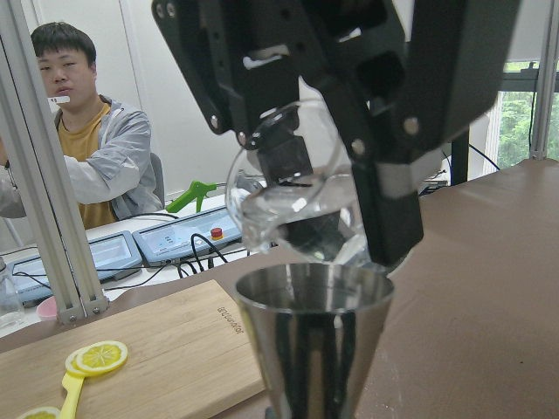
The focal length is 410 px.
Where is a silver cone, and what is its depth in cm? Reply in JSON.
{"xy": [313, 316], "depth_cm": 10.0}
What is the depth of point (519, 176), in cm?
103.0
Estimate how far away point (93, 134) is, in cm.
135.4
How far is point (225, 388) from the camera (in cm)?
43.3
